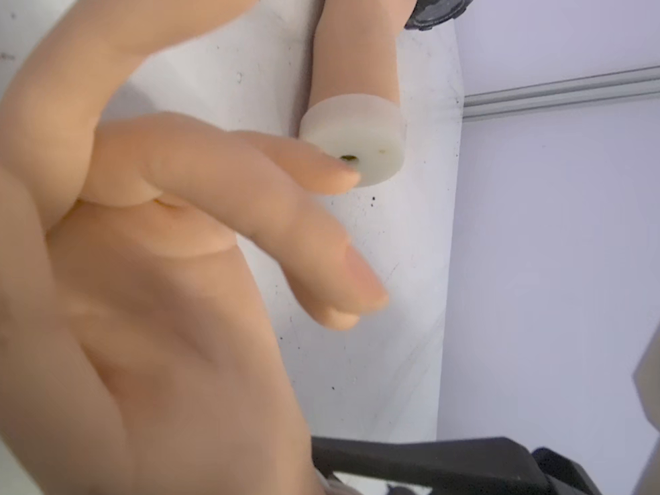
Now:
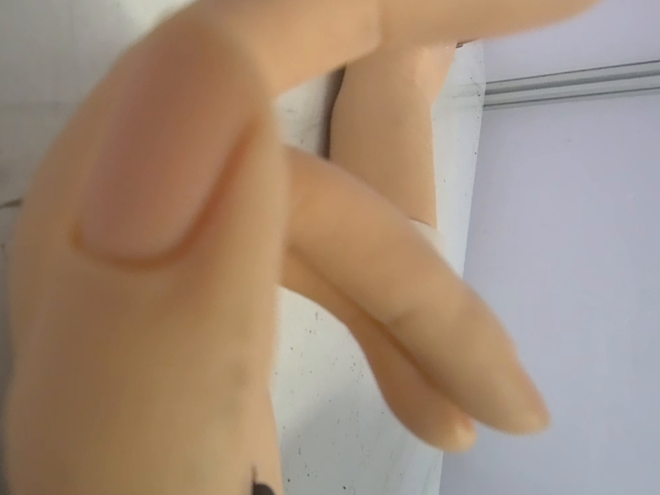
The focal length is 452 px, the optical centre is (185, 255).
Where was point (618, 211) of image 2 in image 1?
[590, 208]
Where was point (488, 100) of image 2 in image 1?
[468, 111]
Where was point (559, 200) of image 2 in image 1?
[535, 200]
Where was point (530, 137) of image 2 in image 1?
[506, 144]
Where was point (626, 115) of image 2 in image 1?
[592, 121]
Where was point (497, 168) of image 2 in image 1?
[477, 173]
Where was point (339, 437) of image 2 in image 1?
[326, 335]
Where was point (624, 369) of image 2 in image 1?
[604, 354]
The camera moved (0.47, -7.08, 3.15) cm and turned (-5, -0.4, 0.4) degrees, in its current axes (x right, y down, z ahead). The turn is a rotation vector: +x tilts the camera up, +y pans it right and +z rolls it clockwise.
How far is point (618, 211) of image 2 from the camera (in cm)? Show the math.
Match in image 1: (590, 208)
Lens distortion: small
Without the rotation = (590, 208) rotated by (5, 0.4, -0.4) degrees = (601, 164)
Parallax in y = 164 - 211 = -47 px
Pixels from centre = 164 - 255 = -91 px
Depth = (focal length * move down - pixels from centre * move ahead) / parallax = (452 * (-7.08) - (-91) * 3.15) / (-47) = (-3200.16 - (-286.65)) / (-47) = -2913.51 / (-47) = 62.0 cm
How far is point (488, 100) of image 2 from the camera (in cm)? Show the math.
Match in image 1: (468, 111)
Lens distortion: small, but non-square pixels can throw off triangulation
Depth ≈ 73.8 cm
